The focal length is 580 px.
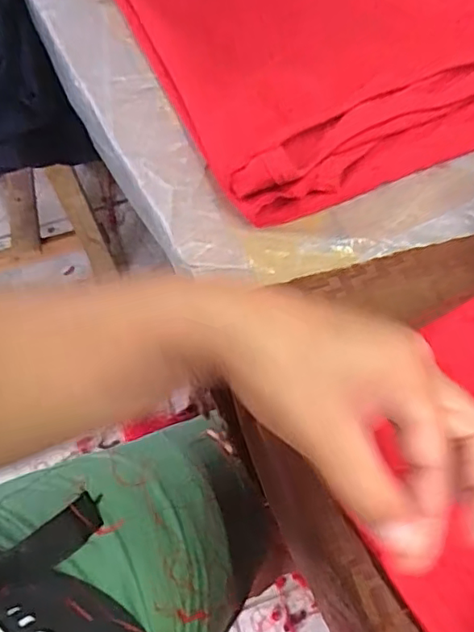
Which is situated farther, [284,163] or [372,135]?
[372,135]

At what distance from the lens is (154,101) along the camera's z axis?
48.0 centimetres

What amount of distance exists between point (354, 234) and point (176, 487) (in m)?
0.236

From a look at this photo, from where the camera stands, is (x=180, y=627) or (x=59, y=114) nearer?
(x=180, y=627)

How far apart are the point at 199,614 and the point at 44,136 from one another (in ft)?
1.797

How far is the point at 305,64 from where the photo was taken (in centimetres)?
46.5

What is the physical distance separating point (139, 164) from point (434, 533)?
0.331 metres

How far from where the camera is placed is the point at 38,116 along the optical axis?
0.678m

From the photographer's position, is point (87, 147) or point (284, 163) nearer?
point (284, 163)

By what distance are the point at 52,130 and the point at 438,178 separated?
473 millimetres

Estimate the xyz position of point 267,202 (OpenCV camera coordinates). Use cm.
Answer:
(2.1, -7.5, 38.9)

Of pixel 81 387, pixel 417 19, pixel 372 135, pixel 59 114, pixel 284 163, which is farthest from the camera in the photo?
pixel 59 114

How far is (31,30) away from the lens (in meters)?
0.622

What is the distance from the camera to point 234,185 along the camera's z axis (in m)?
0.388

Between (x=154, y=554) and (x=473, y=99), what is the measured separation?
41.7 centimetres

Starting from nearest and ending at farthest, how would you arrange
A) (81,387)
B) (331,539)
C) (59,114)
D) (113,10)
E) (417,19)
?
(81,387) → (331,539) → (417,19) → (113,10) → (59,114)

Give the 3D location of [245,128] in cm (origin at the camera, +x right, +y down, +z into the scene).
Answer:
(0.7, -13.5, 42.2)

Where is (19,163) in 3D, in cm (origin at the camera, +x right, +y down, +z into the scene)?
(-26.5, -18.8, 74.6)

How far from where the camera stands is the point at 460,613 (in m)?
0.262

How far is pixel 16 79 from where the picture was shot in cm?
64.7

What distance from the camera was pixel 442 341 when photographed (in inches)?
12.24

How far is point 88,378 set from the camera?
9.54 inches

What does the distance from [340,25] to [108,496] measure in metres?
0.417
